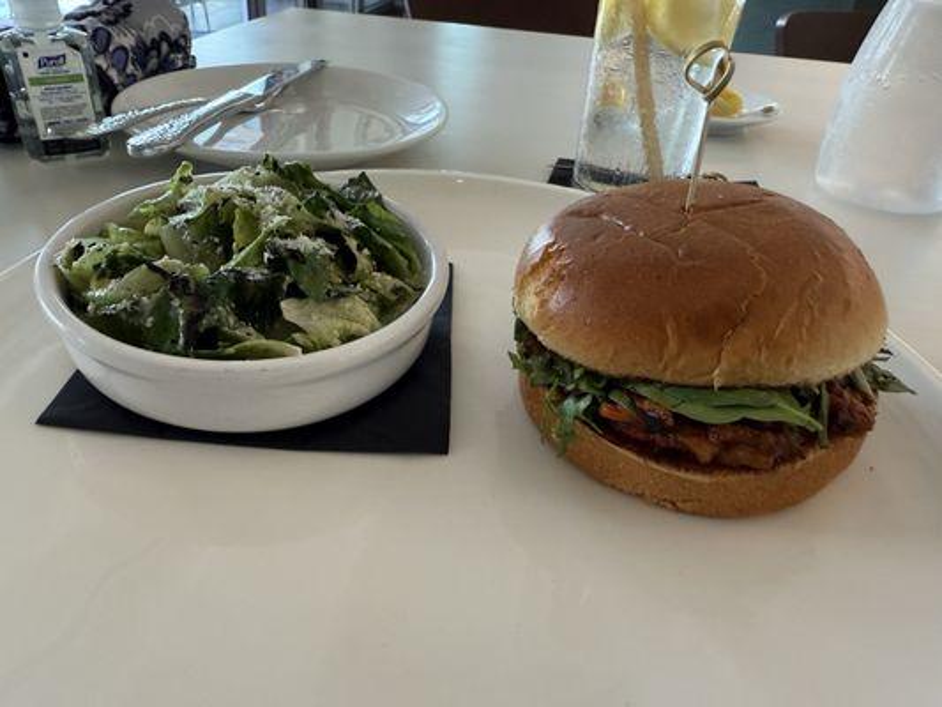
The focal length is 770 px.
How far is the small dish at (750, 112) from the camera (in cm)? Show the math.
Opposite edges: (709, 130), (779, 104)
Real size ≈ 4.6 cm
Size in pixels = √((779 - 709)² + (130 - 104)²) = 75 px
Depth = focal length · real size / size in pixels = 770 · 4.6 / 75 = 47.2 cm
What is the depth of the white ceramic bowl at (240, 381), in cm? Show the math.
Opposite edges: (33, 269), (443, 298)
Real size ≈ 11.8 cm
Size in pixels = √((443 - 33)² + (298 - 269)²) = 411 px
Depth = focal length · real size / size in pixels = 770 · 11.8 / 411 = 22.1 cm
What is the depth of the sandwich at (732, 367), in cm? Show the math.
Opposite edges: (517, 384), (905, 387)
Real size ≈ 10.8 cm
Size in pixels = √((905 - 517)² + (387 - 384)²) = 388 px
Depth = focal length · real size / size in pixels = 770 · 10.8 / 388 = 21.4 cm
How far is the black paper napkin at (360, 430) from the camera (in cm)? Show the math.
Opposite edges: (39, 414), (450, 411)
Real size ≈ 12.5 cm
Size in pixels = √((450 - 39)² + (414 - 411)²) = 411 px
Depth = focal length · real size / size in pixels = 770 · 12.5 / 411 = 23.4 cm
